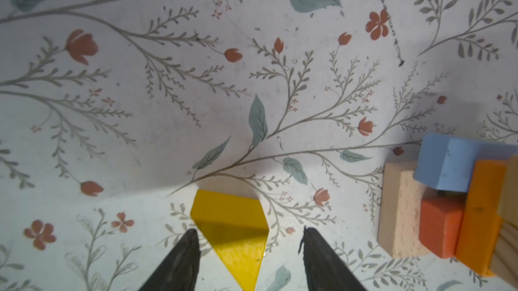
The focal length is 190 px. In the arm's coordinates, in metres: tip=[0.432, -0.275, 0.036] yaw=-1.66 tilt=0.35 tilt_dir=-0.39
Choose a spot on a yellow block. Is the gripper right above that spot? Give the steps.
Yellow block: pixel (228, 217)
Spot straight below the gripper: (250, 229)
Offset right in the picture ≈ -0.011 m
Offset up in the picture ≈ 0.003 m
Picture right, in the arm's axes = (cos(yaw), sin(yaw)) = (cos(-1.66), sin(-1.66)) = (-0.089, -0.996)
Picture up, in the arm's axes = (-sin(yaw), cos(yaw)) = (0.996, -0.089)
Move = offset right × picture right + offset up × picture up = -0.011 × (-0.089, -0.996) + 0.003 × (0.996, -0.089) = (0.004, 0.011) m
Target = tip + move = (0.432, -0.275) + (0.004, 0.011) = (0.436, -0.264) m
Length of the move = √(0.004² + 0.011²) = 0.012 m
Lined up (within 0.02 m)? 0.012 < 0.02, so yes
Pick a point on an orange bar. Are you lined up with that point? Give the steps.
Orange bar: pixel (483, 221)
Spot straight below the gripper: (250, 229)
Offset right in the picture ≈ 0.126 m
Offset up in the picture ≈ 0.001 m
Picture right, in the arm's axes = (cos(yaw), sin(yaw)) = (cos(-1.66), sin(-1.66)) = (-0.089, -0.996)
Picture up, in the arm's axes = (-sin(yaw), cos(yaw)) = (0.996, -0.089)
Move = offset right × picture right + offset up × picture up = 0.126 × (-0.089, -0.996) + 0.001 × (0.996, -0.089) = (-0.010, -0.126) m
Target = tip + move = (0.432, -0.275) + (-0.010, -0.126) = (0.422, -0.401) m
Length of the move = √((-0.010)² + (-0.126)²) = 0.126 m
Lined up (within 0.02 m)? 0.126 ≥ 0.02, so no
